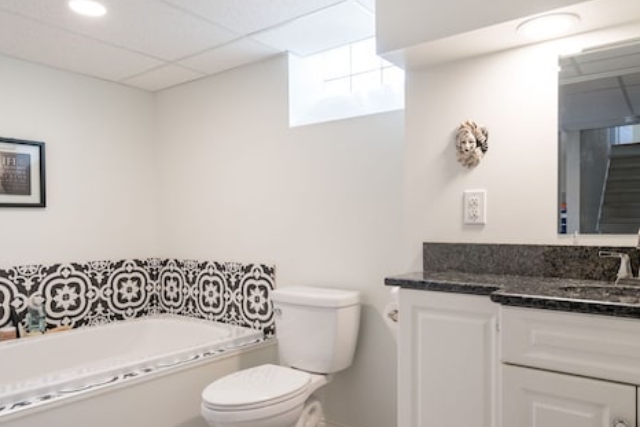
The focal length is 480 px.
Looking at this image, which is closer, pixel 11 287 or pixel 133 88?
pixel 11 287

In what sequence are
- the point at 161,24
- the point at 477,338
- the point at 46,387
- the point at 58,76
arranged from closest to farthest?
the point at 477,338 → the point at 46,387 → the point at 161,24 → the point at 58,76

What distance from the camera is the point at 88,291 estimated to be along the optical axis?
3.04 meters

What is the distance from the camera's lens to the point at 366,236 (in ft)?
7.97

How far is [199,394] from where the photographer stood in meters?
2.40

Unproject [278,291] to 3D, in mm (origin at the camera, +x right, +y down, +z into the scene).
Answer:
(-215, 405, 2462)

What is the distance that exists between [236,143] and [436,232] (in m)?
1.51

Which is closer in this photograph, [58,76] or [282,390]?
[282,390]

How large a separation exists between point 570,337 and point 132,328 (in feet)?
8.66

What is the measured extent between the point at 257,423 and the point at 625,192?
1598 millimetres

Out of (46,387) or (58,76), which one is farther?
(58,76)

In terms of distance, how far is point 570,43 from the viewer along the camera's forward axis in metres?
1.74

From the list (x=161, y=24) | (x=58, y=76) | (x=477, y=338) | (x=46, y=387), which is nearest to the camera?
(x=477, y=338)

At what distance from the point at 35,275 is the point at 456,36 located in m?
2.60

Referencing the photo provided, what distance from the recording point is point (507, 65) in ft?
6.05

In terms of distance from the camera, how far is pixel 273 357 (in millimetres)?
2762

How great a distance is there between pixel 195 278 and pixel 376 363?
4.63 feet

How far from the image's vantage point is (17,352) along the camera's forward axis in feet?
8.26

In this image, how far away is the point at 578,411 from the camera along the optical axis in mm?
1268

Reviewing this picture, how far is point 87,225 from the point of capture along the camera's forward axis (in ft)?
10.1

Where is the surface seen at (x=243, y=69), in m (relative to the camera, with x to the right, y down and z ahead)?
(-0.46, -0.87, 2.97)

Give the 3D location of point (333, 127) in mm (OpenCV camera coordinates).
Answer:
(70, -453, 2549)

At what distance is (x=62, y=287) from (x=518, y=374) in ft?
8.66
